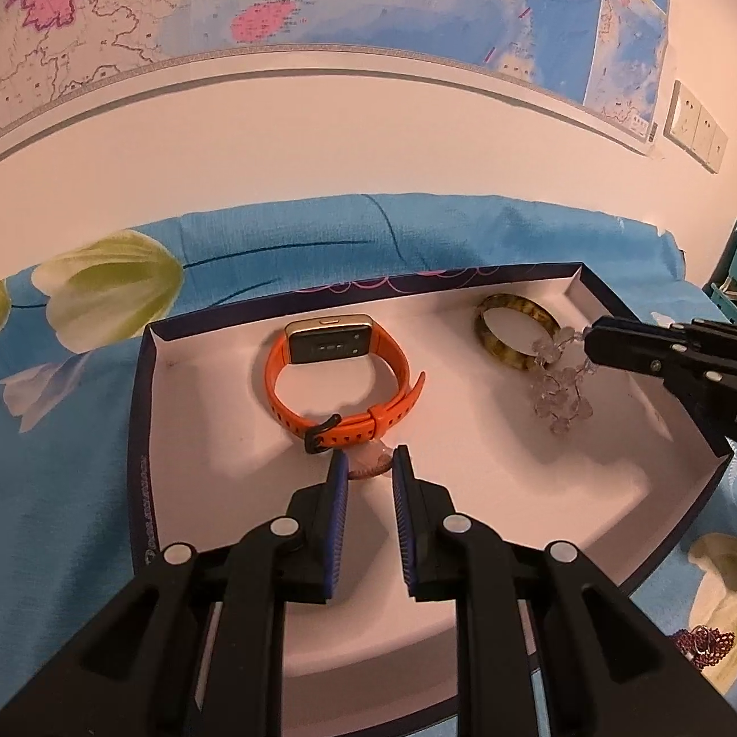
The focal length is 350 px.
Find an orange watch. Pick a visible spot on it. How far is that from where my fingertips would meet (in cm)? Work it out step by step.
Where the fingertips would meet: at (366, 460), depth ≈ 13.1 cm
Orange watch: at (347, 336), depth ≈ 16.9 cm
Ahead = object depth - fingertip depth = 16.9 - 13.1 = 3.8 cm
Right of the fingertips ≈ -0.9 cm
Down from the fingertips ≈ -5.0 cm
Distance = √(ahead² + right² + down²) = √(3.8² + (-0.9)² + (-5.0)²) = 6.3 cm
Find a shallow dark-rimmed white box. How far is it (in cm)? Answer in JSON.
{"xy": [369, 663], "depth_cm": 9.2}
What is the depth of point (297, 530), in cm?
7.7
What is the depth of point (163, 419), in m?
0.14
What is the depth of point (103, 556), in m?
0.10
